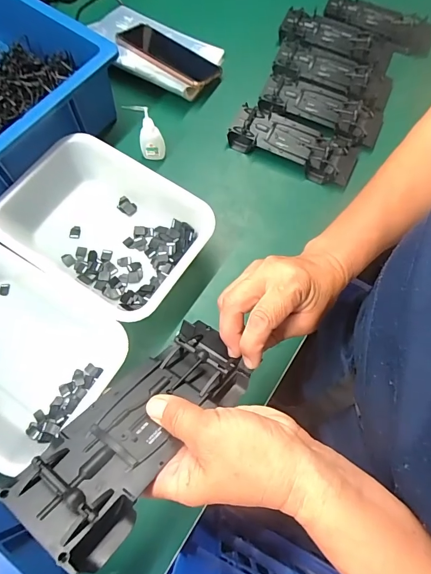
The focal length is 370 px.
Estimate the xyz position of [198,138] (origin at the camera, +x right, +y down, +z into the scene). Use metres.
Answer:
(-0.027, -0.236, 0.598)

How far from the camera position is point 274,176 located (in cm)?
57.0

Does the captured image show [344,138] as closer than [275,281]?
No

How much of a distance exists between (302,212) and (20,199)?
0.390 meters

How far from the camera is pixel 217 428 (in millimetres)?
209

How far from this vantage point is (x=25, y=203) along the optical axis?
0.501m

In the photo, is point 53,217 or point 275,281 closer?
point 275,281

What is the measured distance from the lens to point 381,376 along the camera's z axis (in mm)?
253

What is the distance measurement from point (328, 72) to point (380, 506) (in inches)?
25.42

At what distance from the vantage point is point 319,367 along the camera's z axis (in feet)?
1.287

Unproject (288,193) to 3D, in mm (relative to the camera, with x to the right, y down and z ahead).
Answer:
(110, -141, 563)

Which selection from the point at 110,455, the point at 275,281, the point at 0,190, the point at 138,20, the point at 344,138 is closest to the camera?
the point at 110,455

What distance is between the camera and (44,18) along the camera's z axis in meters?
0.535

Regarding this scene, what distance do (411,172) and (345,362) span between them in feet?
0.593

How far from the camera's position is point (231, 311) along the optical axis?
0.283m

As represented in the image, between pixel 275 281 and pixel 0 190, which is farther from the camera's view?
pixel 0 190

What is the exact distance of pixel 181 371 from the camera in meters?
0.299

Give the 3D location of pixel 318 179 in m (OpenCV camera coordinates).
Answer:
(0.157, -0.162, 0.565)

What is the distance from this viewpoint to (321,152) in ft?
1.828

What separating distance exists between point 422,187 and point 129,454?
0.311 m

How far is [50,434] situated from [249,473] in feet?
1.041

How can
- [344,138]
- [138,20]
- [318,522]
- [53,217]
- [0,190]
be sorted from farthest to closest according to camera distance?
1. [138,20]
2. [344,138]
3. [53,217]
4. [0,190]
5. [318,522]

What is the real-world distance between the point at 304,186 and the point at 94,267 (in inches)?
13.03
